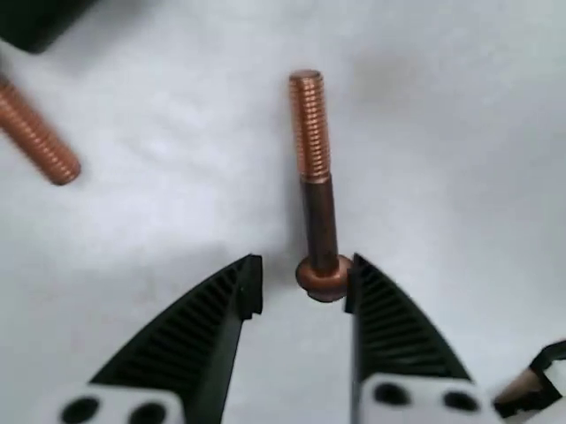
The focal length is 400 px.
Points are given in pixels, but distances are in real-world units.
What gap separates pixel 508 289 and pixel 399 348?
121 millimetres

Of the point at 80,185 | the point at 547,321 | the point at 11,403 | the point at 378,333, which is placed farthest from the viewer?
the point at 547,321

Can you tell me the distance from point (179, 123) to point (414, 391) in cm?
8.8

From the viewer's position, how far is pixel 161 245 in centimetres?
13.4

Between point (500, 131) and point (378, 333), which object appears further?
point (500, 131)

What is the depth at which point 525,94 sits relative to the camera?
12.9 centimetres

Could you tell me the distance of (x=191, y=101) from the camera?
0.111 metres

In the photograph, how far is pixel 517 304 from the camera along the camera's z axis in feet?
0.620

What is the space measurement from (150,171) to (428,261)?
112 mm

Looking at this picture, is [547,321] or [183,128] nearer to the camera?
[183,128]

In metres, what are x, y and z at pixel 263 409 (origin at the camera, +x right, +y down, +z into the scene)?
(-0.009, 0.096, 0.195)

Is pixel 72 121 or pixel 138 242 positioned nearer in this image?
pixel 72 121

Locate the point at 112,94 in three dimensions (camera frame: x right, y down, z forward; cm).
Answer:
(-4.5, -3.1, 10.6)

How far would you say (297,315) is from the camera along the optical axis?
16.4cm

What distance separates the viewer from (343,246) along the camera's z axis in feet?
0.493

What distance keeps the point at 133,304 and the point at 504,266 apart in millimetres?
152

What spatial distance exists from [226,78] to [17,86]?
53 millimetres

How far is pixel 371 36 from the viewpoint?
0.110m

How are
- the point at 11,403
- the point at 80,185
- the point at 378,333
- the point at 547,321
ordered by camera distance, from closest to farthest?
the point at 378,333 → the point at 80,185 → the point at 11,403 → the point at 547,321

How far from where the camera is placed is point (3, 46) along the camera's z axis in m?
0.096

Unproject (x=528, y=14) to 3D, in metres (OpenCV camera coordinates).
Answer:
(0.071, -0.057, 0.115)

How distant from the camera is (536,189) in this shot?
6.02 inches

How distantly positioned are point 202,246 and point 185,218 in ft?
0.042
